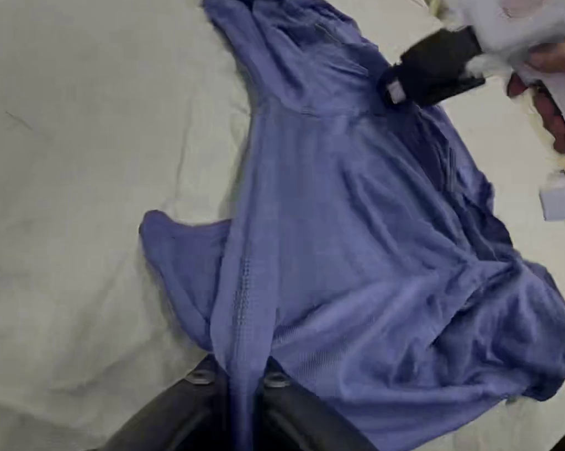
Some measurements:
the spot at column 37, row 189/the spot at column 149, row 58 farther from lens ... The spot at column 149, row 58.
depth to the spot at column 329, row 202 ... 195mm.
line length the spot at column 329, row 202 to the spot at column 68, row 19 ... 250mm.
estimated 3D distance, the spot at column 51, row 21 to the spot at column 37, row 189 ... 160mm.
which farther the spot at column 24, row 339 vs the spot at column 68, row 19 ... The spot at column 68, row 19.
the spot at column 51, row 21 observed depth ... 167mm.
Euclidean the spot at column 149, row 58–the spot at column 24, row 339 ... 200mm.
